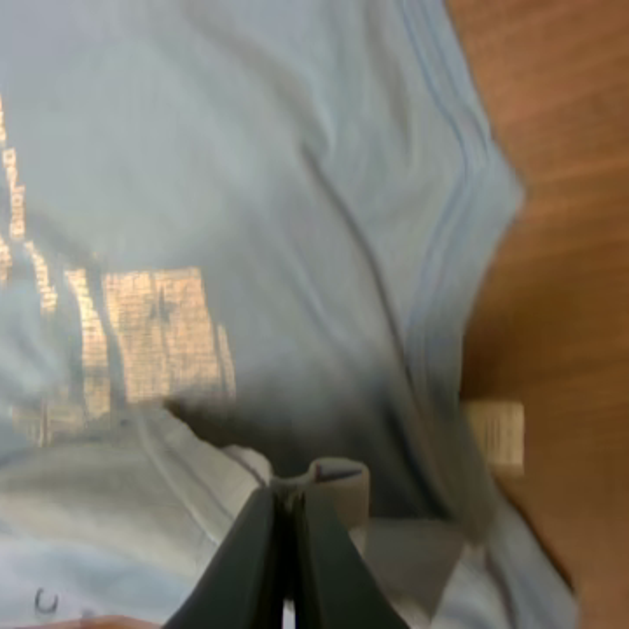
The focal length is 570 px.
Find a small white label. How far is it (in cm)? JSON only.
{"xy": [495, 418], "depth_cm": 22.9}
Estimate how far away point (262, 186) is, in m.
0.244
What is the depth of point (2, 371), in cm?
29.4
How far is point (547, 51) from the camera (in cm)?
20.8
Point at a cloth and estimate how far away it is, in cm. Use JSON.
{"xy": [100, 207], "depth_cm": 26.7}
